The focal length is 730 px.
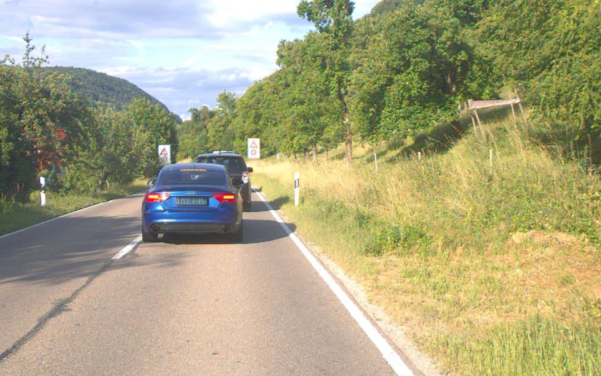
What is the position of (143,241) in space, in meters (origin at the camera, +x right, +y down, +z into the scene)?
(-2.90, 0.93, 13.42)

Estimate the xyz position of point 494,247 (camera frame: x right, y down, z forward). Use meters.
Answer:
(2.86, 0.83, 11.08)

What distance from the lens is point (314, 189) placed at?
23.4 m

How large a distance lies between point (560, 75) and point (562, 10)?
2.25 meters

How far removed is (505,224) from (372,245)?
7.15ft

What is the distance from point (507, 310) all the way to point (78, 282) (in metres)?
5.00

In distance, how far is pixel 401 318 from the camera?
715 cm

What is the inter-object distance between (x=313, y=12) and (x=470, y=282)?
28811 mm

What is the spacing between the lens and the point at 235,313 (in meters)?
7.36

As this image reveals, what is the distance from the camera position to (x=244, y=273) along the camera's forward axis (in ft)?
32.0

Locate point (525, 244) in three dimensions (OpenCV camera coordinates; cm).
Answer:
(327, 77, 1094)

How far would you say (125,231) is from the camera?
15.3 m

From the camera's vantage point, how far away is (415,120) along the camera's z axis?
30.4 meters

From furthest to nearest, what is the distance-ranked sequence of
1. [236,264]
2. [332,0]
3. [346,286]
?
1. [332,0]
2. [236,264]
3. [346,286]

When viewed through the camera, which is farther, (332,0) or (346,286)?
(332,0)

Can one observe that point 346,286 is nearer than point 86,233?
Yes

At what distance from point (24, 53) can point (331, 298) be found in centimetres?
2641

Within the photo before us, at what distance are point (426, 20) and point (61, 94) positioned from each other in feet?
52.0

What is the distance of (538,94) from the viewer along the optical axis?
15.9 m

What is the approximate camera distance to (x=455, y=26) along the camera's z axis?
29.7 metres

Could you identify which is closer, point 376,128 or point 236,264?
point 236,264

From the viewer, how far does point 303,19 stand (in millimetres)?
35889

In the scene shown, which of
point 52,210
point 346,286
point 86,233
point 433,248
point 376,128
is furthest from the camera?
point 376,128
